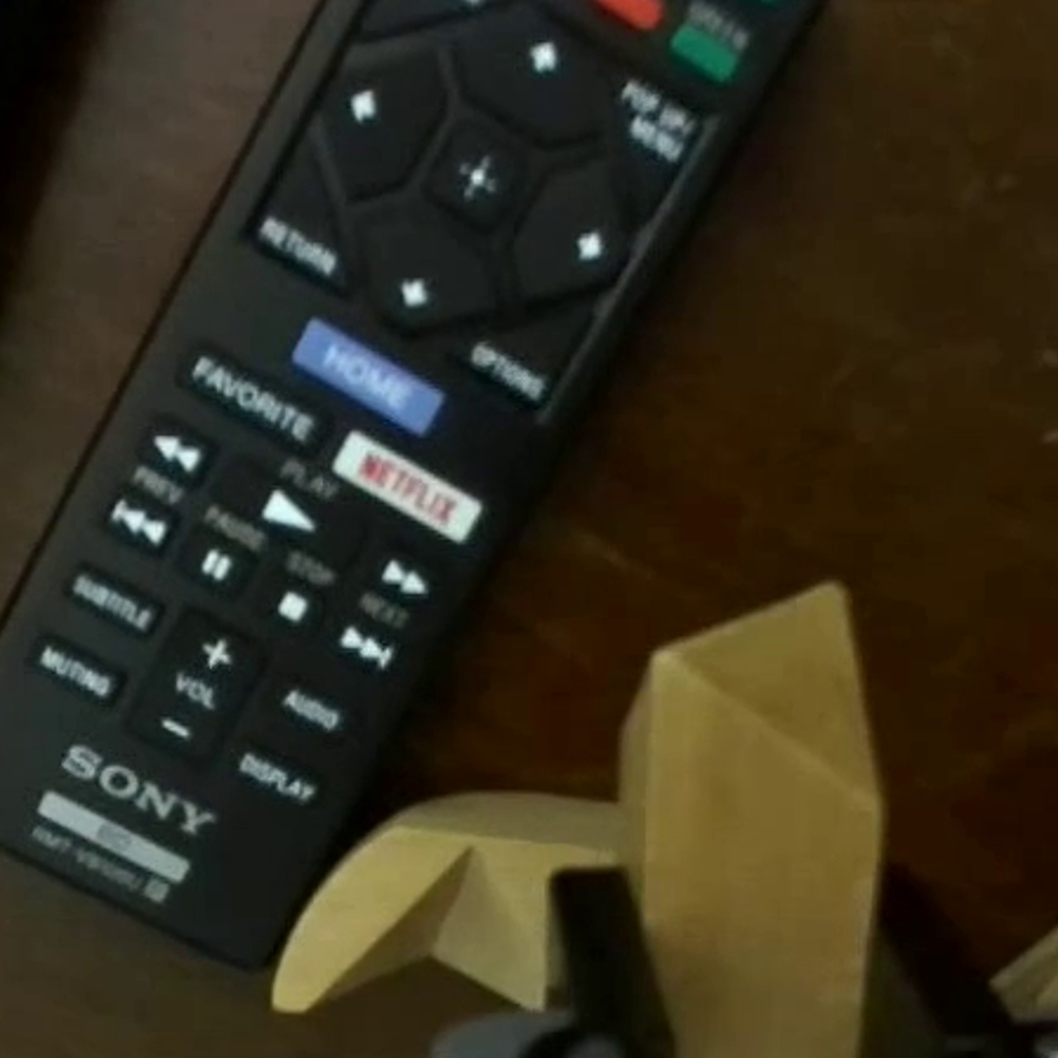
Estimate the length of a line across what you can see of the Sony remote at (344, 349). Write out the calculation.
True size: about 4.3 cm
Edges: (191, 262), (548, 465)
Apparent size = sqrt((548 - 191)^2 + (465 - 262)^2) = 411 px
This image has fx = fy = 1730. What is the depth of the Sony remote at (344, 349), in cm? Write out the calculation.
Distance from the camera = focal length * true size / apparent size = 1730 * 4.3 / 411 = 18.1 cm
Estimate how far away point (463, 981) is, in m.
0.221
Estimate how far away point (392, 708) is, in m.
0.195
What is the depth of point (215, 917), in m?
0.201
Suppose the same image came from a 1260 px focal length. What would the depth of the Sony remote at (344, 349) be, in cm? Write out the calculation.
Distance from the camera = focal length * true size / apparent size = 1260 * 4.3 / 411 = 13.2 cm
